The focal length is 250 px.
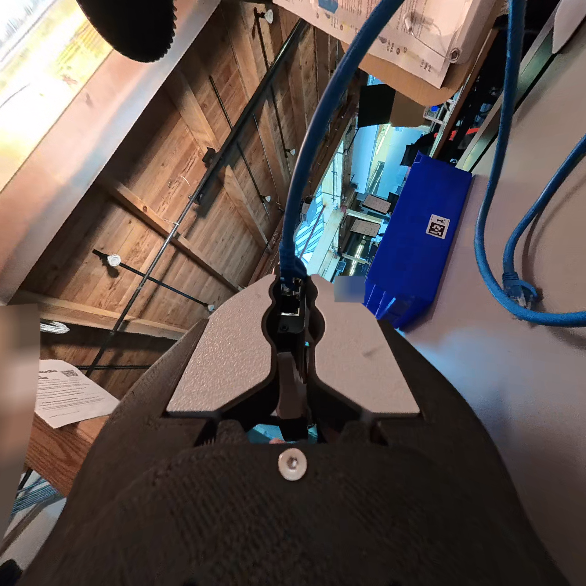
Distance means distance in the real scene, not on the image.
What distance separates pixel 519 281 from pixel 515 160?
0.204 meters

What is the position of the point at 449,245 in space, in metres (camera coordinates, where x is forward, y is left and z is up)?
(0.393, -0.251, 0.076)

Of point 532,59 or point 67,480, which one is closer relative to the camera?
point 532,59

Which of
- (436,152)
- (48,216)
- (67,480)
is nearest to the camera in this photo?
(67,480)

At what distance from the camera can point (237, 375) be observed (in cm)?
7.2

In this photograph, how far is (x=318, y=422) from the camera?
0.176 metres

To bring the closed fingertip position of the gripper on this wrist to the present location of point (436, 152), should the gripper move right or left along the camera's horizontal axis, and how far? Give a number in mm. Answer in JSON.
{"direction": "right", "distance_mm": 1024}

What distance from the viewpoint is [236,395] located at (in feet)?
0.221

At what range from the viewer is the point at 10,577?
0.530 meters

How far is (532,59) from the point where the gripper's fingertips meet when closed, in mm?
542

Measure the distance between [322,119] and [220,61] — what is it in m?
4.207

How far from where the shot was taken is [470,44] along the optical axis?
274mm

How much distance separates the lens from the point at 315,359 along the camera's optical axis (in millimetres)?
78

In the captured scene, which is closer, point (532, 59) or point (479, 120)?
point (532, 59)

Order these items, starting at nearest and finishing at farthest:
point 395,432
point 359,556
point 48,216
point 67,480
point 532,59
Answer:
point 359,556 → point 395,432 → point 532,59 → point 67,480 → point 48,216

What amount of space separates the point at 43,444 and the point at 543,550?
115.5cm

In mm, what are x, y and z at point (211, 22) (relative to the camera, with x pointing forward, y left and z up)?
(2768, 919, 3047)

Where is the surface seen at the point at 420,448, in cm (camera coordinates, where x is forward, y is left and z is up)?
(5.6, -2.9, -3.5)

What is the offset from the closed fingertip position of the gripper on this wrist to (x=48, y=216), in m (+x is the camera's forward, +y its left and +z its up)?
(1.172, 1.310, 0.403)

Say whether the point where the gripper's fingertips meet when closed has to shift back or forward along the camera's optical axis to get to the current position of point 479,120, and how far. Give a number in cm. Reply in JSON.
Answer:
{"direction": "forward", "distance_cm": 247.6}

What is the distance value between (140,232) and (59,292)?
1.013 m

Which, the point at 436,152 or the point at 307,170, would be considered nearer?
the point at 307,170

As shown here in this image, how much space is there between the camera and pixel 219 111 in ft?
10.975

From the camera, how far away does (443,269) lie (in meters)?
0.381

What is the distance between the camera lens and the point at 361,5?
0.350 m

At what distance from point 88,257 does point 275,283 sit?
3.215 m

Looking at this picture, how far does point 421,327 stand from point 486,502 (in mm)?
363
